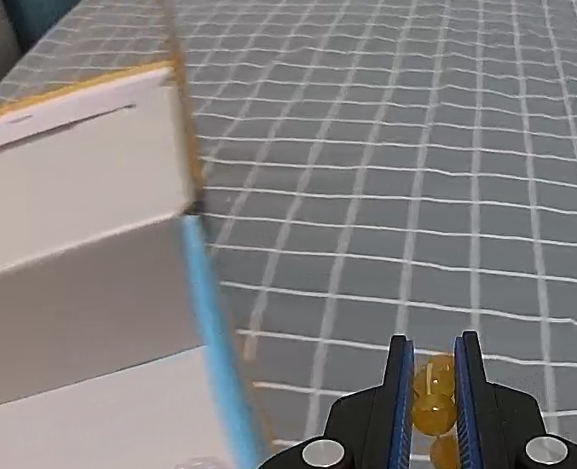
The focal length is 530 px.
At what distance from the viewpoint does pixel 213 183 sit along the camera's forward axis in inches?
18.76

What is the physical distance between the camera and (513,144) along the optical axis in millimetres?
455

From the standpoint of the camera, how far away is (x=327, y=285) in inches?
14.53

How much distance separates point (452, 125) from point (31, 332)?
0.408 m

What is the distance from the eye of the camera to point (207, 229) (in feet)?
1.416

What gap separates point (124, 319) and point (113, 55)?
1.716 ft

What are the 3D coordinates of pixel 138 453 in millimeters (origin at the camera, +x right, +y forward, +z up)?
(-102, 305, -135)

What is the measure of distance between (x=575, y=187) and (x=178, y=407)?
36.5cm

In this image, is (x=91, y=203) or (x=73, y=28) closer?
(x=91, y=203)

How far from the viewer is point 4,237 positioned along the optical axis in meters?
0.467

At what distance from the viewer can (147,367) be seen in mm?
344

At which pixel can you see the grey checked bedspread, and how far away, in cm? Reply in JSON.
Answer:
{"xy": [520, 113], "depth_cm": 48.7}

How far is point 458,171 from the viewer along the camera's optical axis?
43.7 cm

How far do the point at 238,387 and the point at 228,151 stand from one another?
335 mm

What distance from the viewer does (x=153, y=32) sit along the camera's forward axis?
28.87 inches

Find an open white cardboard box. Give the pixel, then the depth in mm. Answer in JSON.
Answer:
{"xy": [8, 316], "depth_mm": 281}

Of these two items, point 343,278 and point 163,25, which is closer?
point 343,278

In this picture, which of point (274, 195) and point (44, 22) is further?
point (44, 22)

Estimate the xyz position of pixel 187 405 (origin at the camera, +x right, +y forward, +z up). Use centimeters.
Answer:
(-6.9, 32.3, -10.7)
